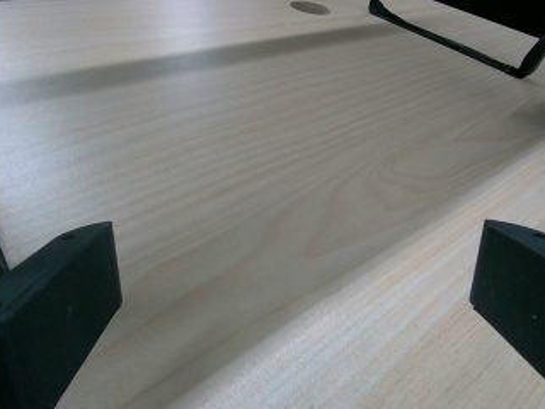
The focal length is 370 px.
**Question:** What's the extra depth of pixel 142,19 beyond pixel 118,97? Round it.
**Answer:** 10 centimetres

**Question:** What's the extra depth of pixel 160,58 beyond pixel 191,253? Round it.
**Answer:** 13 centimetres

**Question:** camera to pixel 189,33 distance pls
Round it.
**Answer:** 32 centimetres

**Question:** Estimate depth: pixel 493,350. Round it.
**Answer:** 14 centimetres

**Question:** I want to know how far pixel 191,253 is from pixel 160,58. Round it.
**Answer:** 19 centimetres

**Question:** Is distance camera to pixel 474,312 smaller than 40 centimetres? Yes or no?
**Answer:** yes

